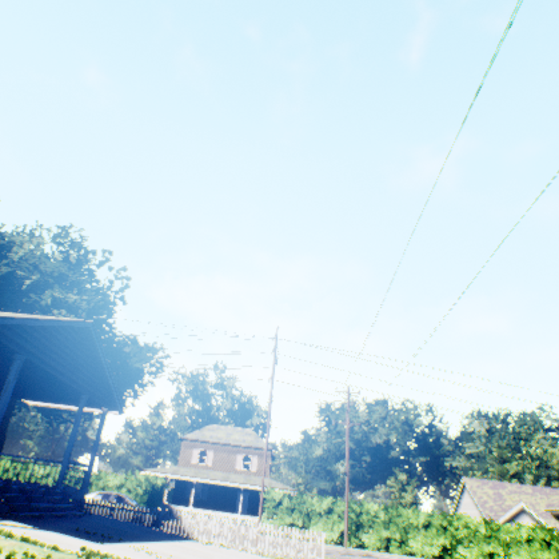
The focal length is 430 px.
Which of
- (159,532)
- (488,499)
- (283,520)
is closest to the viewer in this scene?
(159,532)

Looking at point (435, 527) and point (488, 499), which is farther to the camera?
point (488, 499)

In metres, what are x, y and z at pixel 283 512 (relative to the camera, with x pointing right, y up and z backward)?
(0.12, -19.36, -34.63)

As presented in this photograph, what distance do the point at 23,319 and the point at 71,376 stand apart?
4820 millimetres

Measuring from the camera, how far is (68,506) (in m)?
13.4

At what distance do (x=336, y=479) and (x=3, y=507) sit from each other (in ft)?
246

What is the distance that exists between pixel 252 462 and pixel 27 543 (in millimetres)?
42869

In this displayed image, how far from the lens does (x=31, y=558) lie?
563 cm

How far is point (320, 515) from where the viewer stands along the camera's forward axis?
111ft

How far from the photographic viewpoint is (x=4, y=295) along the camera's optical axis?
54839mm

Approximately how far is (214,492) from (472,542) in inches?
979

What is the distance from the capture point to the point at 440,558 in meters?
32.9

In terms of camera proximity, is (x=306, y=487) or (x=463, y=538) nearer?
(x=463, y=538)

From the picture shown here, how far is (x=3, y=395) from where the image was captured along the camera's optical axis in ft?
37.1

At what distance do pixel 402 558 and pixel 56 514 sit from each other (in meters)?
25.9

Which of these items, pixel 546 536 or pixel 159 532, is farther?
pixel 546 536

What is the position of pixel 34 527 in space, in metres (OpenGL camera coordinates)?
(-6.17, -6.25, -9.87)

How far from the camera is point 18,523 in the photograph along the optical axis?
9851 mm

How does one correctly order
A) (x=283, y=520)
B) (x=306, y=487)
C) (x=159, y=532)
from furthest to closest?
(x=306, y=487), (x=283, y=520), (x=159, y=532)

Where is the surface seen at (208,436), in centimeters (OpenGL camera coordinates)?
(-844, -1841, -4810)

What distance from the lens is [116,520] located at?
15.7 metres

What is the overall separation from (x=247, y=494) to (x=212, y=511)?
4.58 meters

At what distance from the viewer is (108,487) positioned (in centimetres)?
3447
